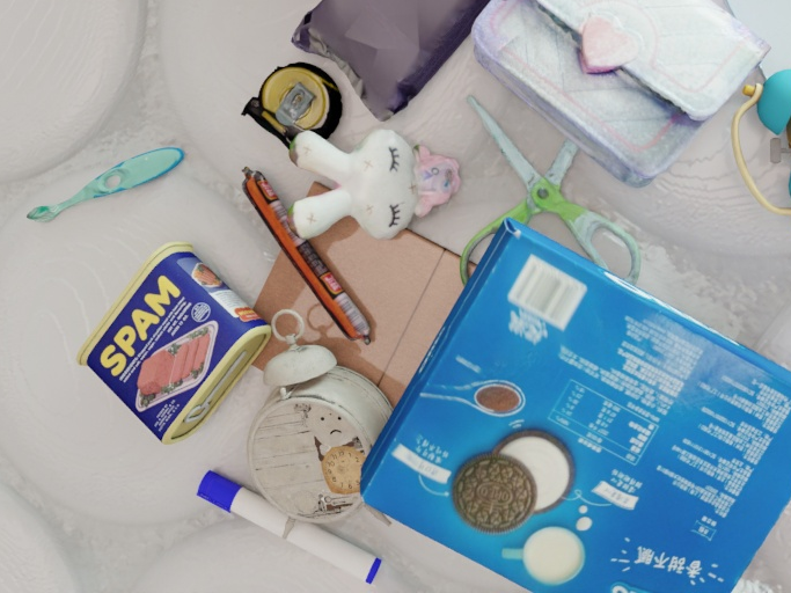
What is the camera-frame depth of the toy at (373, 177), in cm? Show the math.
Edges: (296, 165), (457, 163)
Actual size parallel to the image plane ~ 11.1 cm
Size in the image = sqrt((457 - 296)**2 + (165 - 163)**2) = 161 px
Focal length ~ 1060 px
Distance = focal length * actual size / size in the image = 1060 * 11.1 / 161 = 73.1 cm
